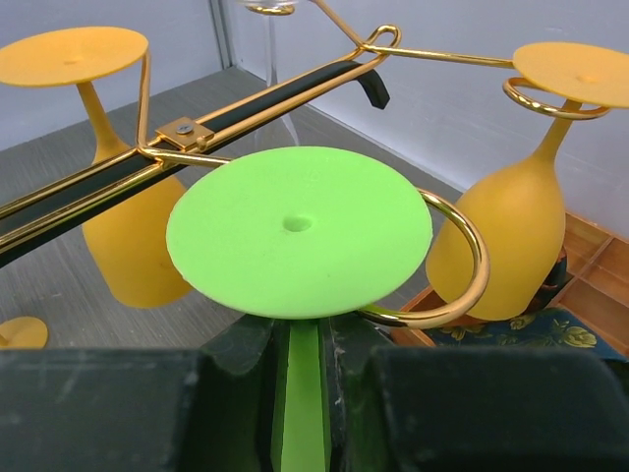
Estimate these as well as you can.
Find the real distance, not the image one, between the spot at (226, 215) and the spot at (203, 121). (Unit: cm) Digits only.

7.7

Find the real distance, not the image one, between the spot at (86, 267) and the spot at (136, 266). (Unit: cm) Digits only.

28.0

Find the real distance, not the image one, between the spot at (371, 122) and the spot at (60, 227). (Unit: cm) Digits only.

58.9

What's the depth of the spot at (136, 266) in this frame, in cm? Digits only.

24.9

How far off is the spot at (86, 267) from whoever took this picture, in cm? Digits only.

47.6

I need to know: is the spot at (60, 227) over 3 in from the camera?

yes

